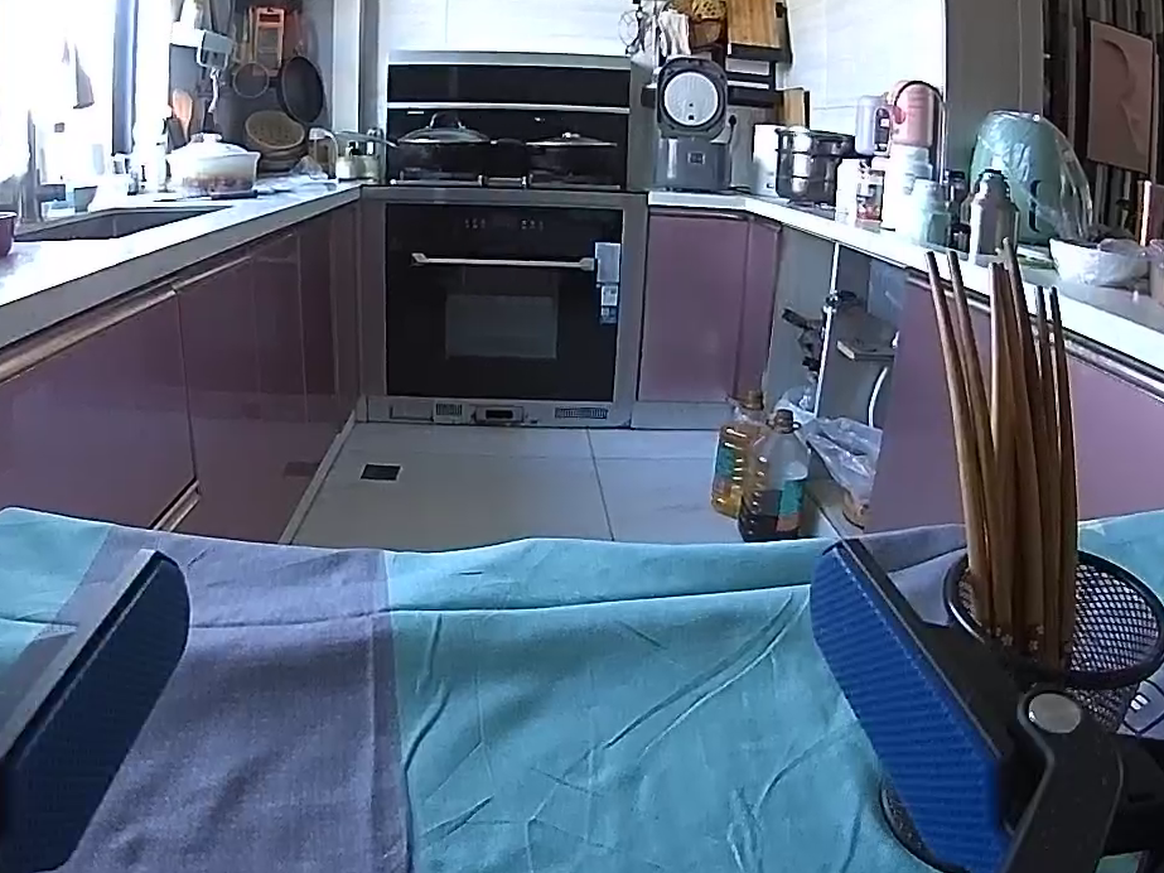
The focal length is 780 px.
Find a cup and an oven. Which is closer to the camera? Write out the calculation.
Cup: pixel (1083, 642), depth ≈ 20.9 cm
Oven: pixel (510, 302), depth ≈ 247.2 cm
Depths: 20.9 < 247.2
Closer to the camera: cup
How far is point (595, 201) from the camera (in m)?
2.378
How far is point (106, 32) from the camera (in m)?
1.969
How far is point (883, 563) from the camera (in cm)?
39.0
